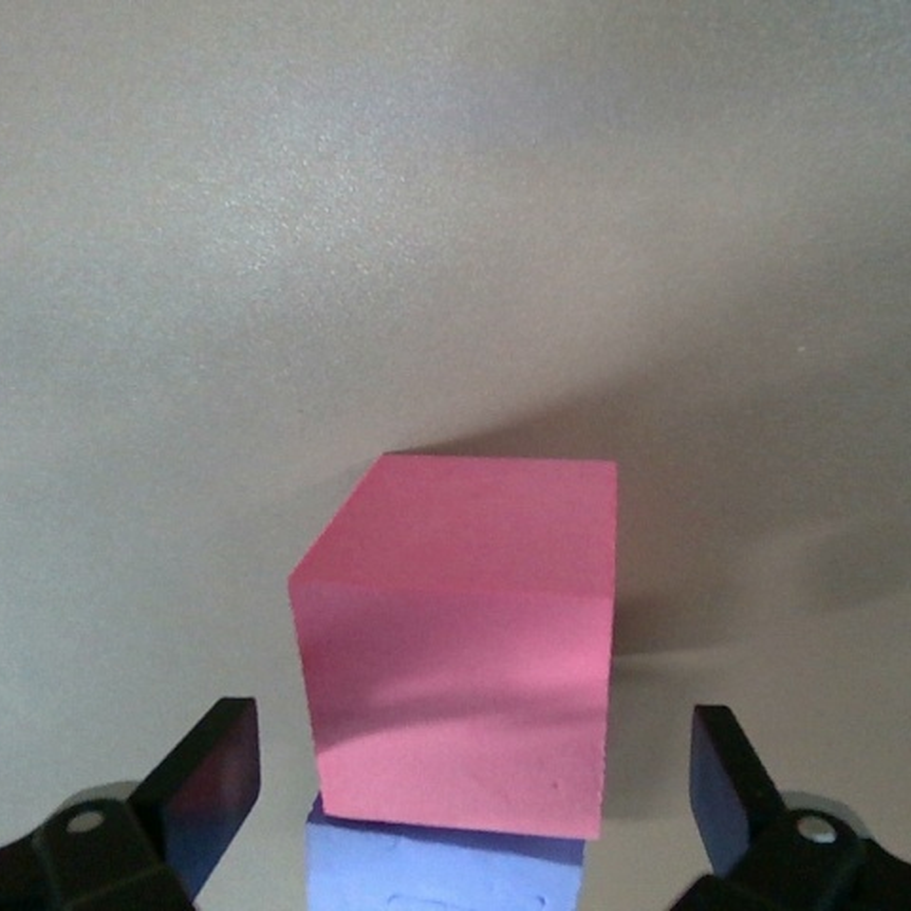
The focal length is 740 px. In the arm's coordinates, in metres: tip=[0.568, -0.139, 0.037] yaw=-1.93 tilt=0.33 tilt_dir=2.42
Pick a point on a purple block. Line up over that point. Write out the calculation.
Purple block: pixel (450, 872)
Spot straight below the gripper: (476, 741)
Offset right in the picture ≈ -0.005 m
Offset up in the picture ≈ -0.024 m
Picture right, in the arm's axes = (cos(yaw), sin(yaw)) = (cos(-1.93), sin(-1.93)) = (-0.352, -0.936)
Picture up, in the arm's axes = (-sin(yaw), cos(yaw)) = (0.936, -0.352)
Move = offset right × picture right + offset up × picture up = -0.005 × (-0.352, -0.936) + (-0.024) × (0.936, -0.352) = (-0.021, 0.013) m
Goal = tip + move = (0.568, -0.139) + (-0.021, 0.013) = (0.547, -0.126) m
Length of the move = √((-0.021)² + 0.013²) = 0.025 m
Lined up to begin with (within 0.02 m)? 0.025 ≥ 0.02, so no
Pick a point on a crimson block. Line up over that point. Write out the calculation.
Crimson block: pixel (462, 648)
Spot straight below the gripper: (476, 741)
Offset right in the picture ≈ 0.002 m
Offset up in the picture ≈ 0.038 m
Picture right, in the arm's axes = (cos(yaw), sin(yaw)) = (cos(-1.93), sin(-1.93)) = (-0.352, -0.936)
Picture up, in the arm's axes = (-sin(yaw), cos(yaw)) = (0.936, -0.352)
Move = offset right × picture right + offset up × picture up = 0.002 × (-0.352, -0.936) + 0.038 × (0.936, -0.352) = (0.035, -0.015) m
Goal = tip + move = (0.568, -0.139) + (0.035, -0.015) = (0.603, -0.154) m
Length of the move = √(0.035² + (-0.015)²) = 0.038 m
Lined up to begin with (within 0.02 m)? 0.038 ≥ 0.02, so no
